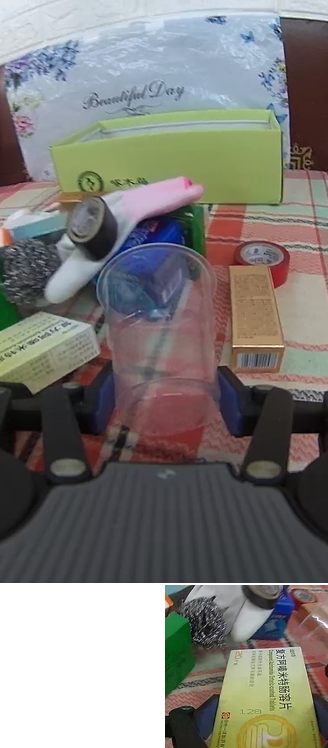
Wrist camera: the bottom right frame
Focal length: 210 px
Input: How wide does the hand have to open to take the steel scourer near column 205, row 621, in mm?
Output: 35
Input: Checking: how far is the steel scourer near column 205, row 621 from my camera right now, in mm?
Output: 183
